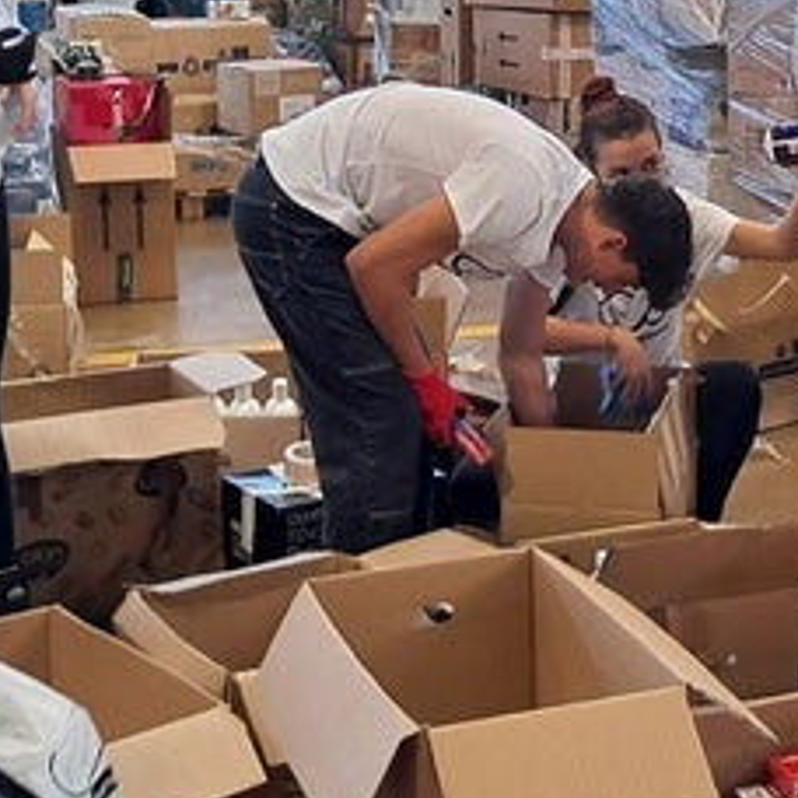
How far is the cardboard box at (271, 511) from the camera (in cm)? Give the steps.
Edges: (220, 516), (322, 516)
True size ≈ 16.1 cm
Size in pixels = 322 − 220 = 102 px
Focal length ≈ 1790 px
Distance = focal length × true size / size in pixels = 1790 × 16.1 / 102 = 282.5 cm
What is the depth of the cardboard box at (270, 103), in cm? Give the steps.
Edges: (215, 98), (324, 98)
True size ≈ 37.1 cm
Size in pixels = 324 − 215 = 109 px
Distance = focal length × true size / size in pixels = 1790 × 37.1 / 109 = 609.3 cm
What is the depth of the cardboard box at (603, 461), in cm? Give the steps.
Edges: (497, 458), (695, 458)
True size ≈ 27.6 cm
Size in pixels = 695 − 497 = 198 px
Distance = focal length × true size / size in pixels = 1790 × 27.6 / 198 = 249.5 cm
